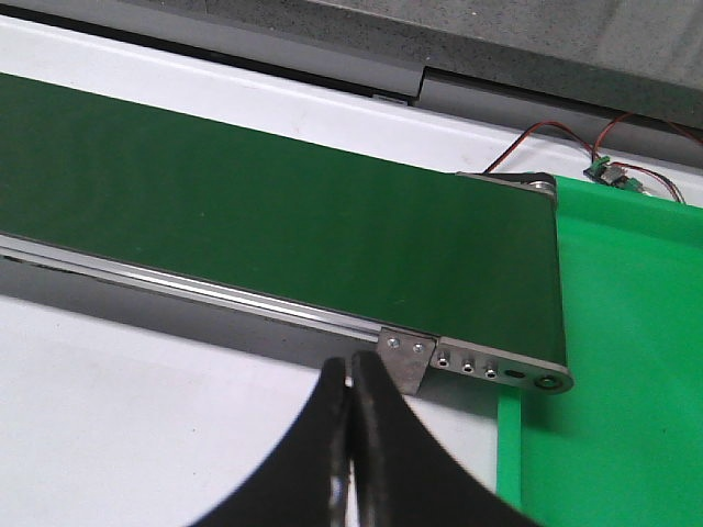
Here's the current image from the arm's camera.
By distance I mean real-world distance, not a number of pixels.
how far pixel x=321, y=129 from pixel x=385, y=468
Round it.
Around 0.48 meters.
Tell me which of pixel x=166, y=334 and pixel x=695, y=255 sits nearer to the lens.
Pixel x=166, y=334.
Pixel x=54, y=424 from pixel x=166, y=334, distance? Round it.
Around 0.08 meters.
